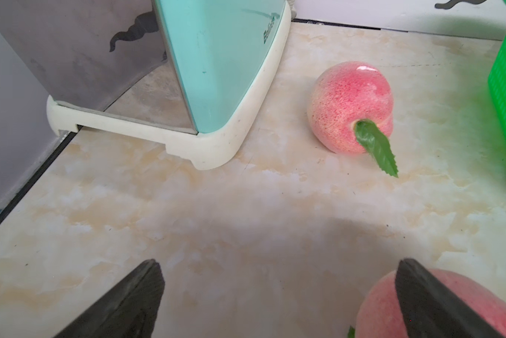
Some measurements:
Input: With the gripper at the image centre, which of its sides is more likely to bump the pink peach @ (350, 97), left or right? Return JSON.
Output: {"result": "right"}
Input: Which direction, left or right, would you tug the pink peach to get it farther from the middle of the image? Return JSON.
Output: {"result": "right"}
